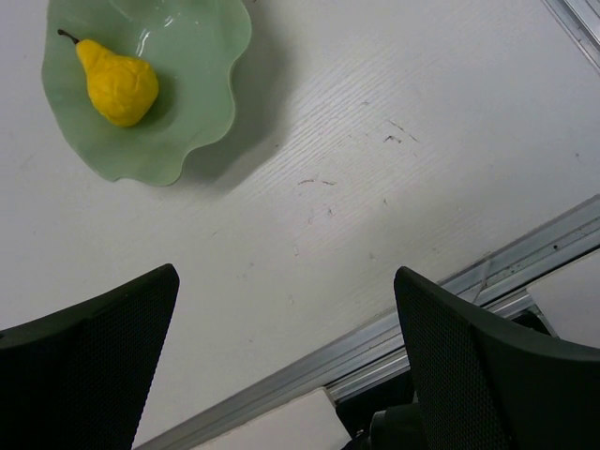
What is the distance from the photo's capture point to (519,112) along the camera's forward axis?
0.936ft

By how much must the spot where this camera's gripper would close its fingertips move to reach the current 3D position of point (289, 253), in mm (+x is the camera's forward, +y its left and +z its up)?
(212, 5, -6)

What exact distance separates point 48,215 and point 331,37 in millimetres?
408

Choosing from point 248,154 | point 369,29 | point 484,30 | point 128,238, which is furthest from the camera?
point 128,238

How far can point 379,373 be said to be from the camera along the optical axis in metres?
0.344

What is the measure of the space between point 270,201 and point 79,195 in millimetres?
255

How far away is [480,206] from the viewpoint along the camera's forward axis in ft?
0.989

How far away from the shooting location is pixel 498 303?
0.308 m

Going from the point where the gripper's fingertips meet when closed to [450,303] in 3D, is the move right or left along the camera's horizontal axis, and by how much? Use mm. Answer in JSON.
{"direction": "right", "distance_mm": 47}

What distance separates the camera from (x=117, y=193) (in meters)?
0.424

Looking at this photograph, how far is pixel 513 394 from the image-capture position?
61 millimetres

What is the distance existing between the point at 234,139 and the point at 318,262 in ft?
0.487

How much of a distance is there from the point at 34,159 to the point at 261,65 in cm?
33.1

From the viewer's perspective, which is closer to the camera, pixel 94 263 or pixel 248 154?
pixel 248 154

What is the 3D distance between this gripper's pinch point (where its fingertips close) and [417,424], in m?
0.137

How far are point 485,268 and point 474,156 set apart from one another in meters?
0.095

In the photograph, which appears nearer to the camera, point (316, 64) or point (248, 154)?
point (316, 64)

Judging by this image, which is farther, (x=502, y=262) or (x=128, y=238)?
(x=128, y=238)

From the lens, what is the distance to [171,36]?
0.374m

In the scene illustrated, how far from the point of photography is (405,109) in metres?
0.312

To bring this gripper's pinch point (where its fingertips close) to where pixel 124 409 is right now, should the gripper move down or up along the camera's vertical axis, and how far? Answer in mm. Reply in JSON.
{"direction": "down", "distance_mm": 37}

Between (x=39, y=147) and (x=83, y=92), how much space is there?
0.143 m

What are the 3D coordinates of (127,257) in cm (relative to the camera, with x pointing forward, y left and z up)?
(42.9, 20.2, -3.1)

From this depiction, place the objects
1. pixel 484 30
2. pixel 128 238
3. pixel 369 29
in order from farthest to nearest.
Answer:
pixel 128 238
pixel 369 29
pixel 484 30

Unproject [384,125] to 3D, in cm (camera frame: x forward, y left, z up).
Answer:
(31.9, -7.4, 9.2)

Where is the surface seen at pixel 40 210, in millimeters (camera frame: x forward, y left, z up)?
(470, 336, 26)

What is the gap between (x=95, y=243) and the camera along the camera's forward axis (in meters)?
0.443
